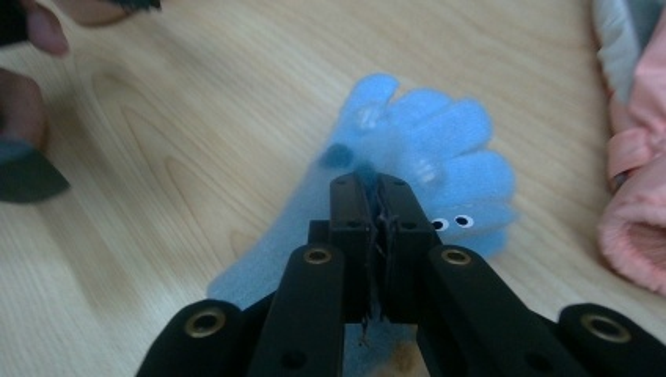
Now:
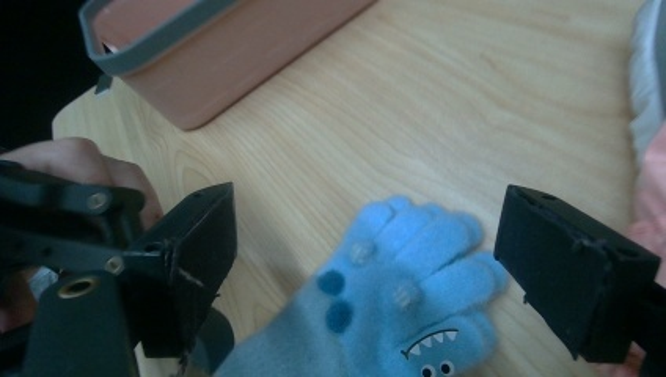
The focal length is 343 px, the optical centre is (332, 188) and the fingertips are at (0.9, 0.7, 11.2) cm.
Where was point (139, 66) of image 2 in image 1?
out of view
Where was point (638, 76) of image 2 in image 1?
[608, 9]
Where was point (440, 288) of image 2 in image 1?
[463, 174]
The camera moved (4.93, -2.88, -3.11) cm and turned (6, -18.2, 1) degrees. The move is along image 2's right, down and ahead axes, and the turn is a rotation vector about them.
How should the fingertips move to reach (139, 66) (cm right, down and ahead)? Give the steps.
In image 1: out of view, so can't triangulate
Depth by eye ≈ 24.8 cm
Right of the camera ≈ -14.1 cm
Down from the camera ≈ -8.9 cm
From the fingertips = (right, down, depth) - fingertips = (-14.1, -8.9, 24.8) - (0.9, 0.7, 11.2) = (-15.0, -9.6, 13.6) cm
Would closing now pinch that exact spot? no
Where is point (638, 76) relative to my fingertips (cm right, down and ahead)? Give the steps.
In image 1: (608, 9)
Lens distortion: small
Without the rotation = (608, 9) rotated by (-6, 18.2, -1) degrees = (825, -16)
Parallax in x = 825 - 638 = 187 px
Pixels from centre = 825 - 332 = 493 px
Depth = (focal length × move right - pixels from centre × move ahead) / parallax = (343 × 4.93 - 493 × (-3.11)) / 187 = (1690.99 - (-1533.23)) / 187 = 3224.22 / 187 = 17.2 cm
Right of the camera ≈ 15.5 cm
Down from the camera ≈ -5.7 cm
From the fingertips = (right, down, depth) - fingertips = (15.5, -5.7, 17.2) - (0.9, 0.7, 11.2) = (14.6, -6.4, 6.0) cm
Would closing now pinch that exact spot? no
